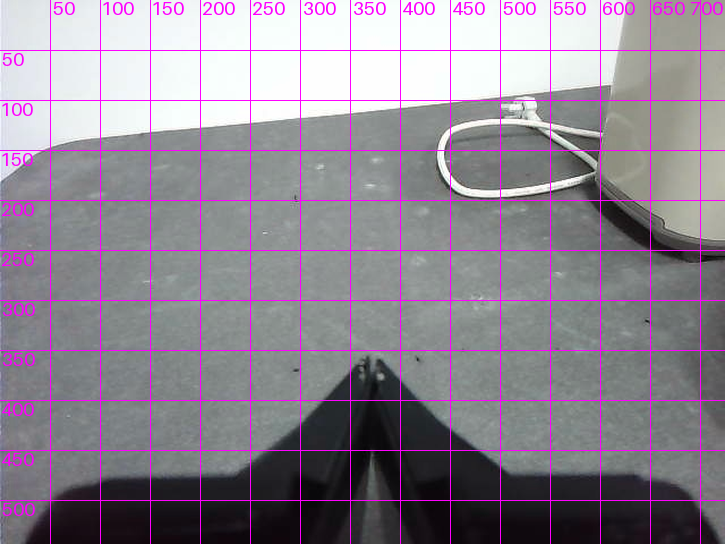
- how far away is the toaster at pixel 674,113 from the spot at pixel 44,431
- approx. 43.0 cm
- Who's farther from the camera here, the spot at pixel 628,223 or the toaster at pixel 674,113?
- the spot at pixel 628,223
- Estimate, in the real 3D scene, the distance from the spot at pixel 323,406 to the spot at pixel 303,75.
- approx. 68.1 cm
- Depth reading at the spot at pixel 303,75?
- approx. 71.0 cm
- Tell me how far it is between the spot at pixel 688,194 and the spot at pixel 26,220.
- approx. 57.6 cm
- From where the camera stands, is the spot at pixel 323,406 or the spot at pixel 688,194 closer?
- the spot at pixel 323,406
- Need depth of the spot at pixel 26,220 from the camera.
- approx. 50.9 cm
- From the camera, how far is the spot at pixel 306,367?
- approx. 31.1 cm
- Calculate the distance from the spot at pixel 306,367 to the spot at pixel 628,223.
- approx. 29.4 cm
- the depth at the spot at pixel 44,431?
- approx. 28.4 cm
